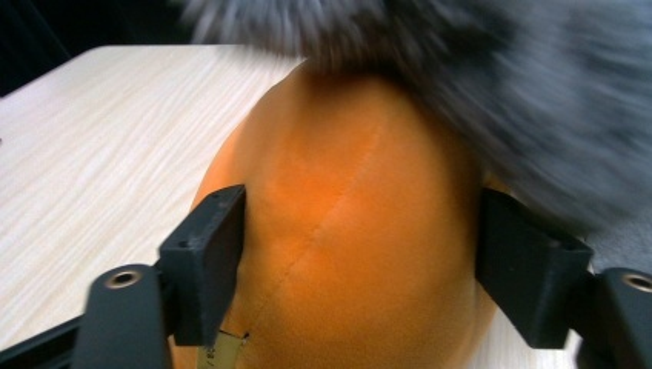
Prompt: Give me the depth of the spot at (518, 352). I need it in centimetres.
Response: Roughly 14.5cm from the viewpoint.

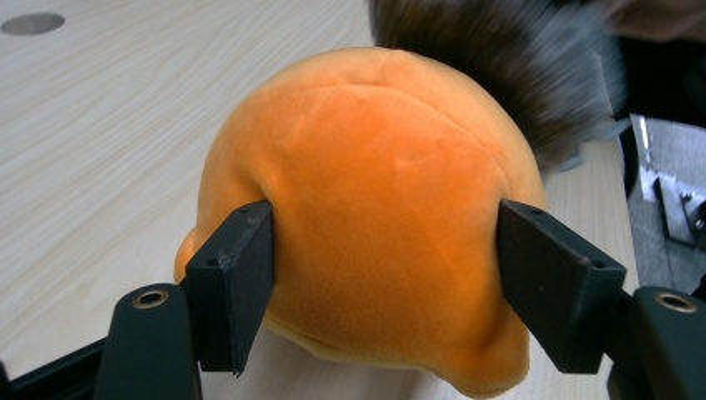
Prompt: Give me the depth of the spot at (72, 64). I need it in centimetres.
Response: Roughly 29.4cm from the viewpoint.

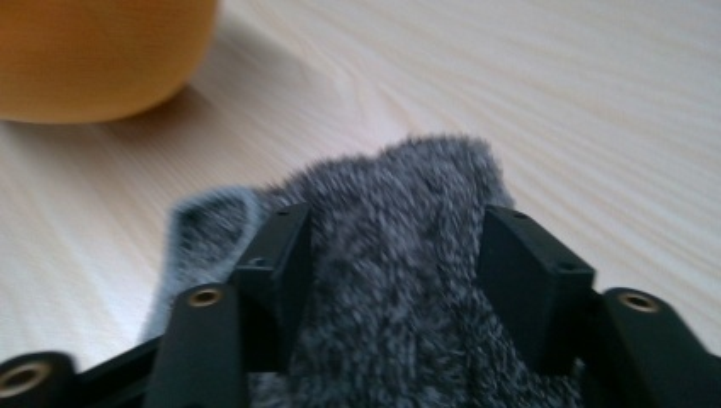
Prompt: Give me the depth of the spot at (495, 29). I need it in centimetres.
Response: Roughly 22.9cm from the viewpoint.

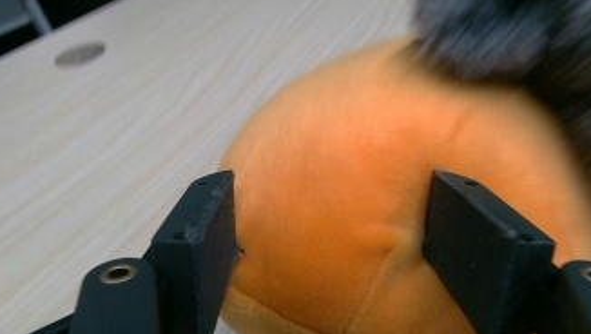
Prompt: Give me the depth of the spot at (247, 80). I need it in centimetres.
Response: Roughly 31.8cm from the viewpoint.

